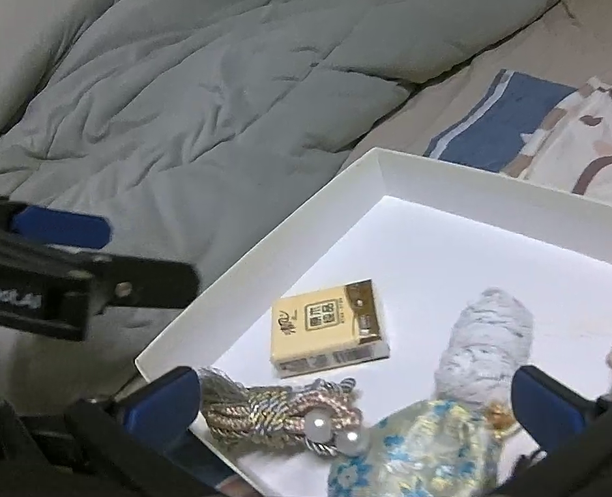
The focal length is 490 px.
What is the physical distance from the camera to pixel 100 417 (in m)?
0.080

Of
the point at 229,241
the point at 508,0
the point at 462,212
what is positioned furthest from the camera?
the point at 508,0

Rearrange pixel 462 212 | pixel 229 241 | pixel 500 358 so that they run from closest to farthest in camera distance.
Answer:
pixel 500 358 → pixel 462 212 → pixel 229 241

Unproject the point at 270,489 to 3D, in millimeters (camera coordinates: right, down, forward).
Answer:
(-23, 141, 260)

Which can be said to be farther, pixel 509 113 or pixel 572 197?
pixel 509 113

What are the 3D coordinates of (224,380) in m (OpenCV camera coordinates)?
(-0.048, 0.075, 0.269)

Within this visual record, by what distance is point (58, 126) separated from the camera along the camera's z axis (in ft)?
1.734

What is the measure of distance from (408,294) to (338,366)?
76 mm

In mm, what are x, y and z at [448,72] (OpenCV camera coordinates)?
(198, -252, 638)

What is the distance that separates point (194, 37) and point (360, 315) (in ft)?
1.463

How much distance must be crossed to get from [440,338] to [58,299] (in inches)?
9.70

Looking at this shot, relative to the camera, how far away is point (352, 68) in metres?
0.523

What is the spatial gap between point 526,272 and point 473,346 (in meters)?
0.108

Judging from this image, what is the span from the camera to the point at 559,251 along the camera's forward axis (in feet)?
1.072

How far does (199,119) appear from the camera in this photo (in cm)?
45.4

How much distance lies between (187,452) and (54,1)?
0.792 m

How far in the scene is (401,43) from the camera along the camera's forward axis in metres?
0.557

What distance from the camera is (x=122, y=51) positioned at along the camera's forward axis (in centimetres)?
60.1

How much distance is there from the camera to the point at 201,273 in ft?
1.364

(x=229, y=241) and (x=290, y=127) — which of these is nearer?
(x=229, y=241)

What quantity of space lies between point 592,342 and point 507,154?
228 millimetres

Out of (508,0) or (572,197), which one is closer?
(572,197)

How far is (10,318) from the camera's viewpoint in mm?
115
